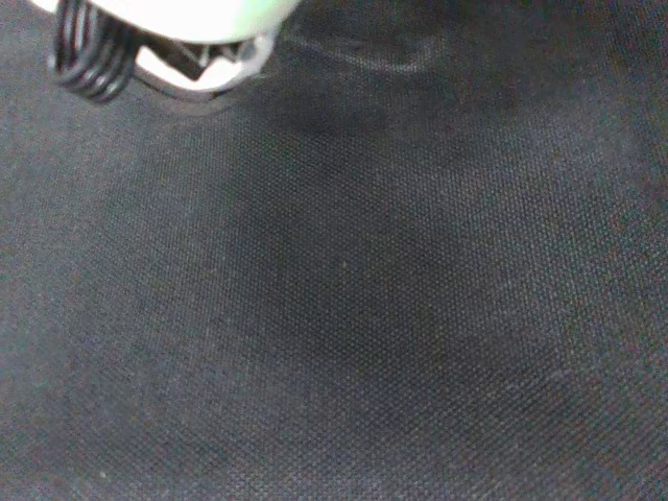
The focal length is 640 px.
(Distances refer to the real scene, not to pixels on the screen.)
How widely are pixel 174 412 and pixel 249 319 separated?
0.02 metres

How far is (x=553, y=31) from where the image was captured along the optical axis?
0.431ft

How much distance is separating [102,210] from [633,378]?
0.10 metres

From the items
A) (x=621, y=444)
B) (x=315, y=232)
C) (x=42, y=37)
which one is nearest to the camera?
(x=621, y=444)

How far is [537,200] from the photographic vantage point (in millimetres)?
116

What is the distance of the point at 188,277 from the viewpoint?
0.12m

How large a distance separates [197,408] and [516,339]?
0.178 feet

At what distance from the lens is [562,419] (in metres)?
0.10

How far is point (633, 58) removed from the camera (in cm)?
12.5

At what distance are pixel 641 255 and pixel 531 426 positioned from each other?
0.113 feet

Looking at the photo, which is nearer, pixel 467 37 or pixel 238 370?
pixel 238 370

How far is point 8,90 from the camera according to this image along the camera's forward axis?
155 millimetres

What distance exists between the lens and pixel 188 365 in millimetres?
112

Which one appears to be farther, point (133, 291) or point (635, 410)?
point (133, 291)

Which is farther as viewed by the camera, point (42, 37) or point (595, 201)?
point (42, 37)

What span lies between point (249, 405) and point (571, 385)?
0.05 meters

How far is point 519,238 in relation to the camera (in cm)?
11.3

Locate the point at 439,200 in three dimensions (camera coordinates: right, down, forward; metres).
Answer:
(0.019, -0.010, 0.120)

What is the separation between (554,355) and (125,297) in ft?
0.26

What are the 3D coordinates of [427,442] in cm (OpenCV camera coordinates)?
(1.4, 3.0, 9.9)

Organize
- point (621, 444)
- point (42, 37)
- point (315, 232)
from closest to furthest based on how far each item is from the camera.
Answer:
point (621, 444) → point (315, 232) → point (42, 37)

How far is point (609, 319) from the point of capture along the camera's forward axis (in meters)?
0.10

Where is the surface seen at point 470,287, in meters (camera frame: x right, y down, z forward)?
(0.023, 0.006, 0.111)
